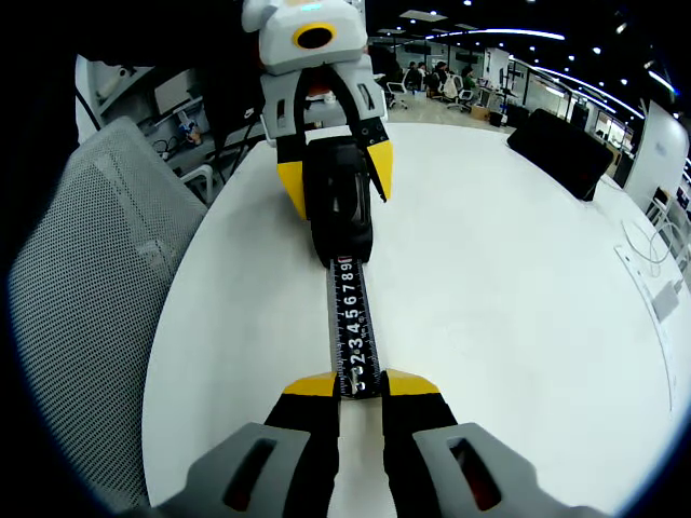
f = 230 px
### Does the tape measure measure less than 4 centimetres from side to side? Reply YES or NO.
YES.

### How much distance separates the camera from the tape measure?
11.7 centimetres.

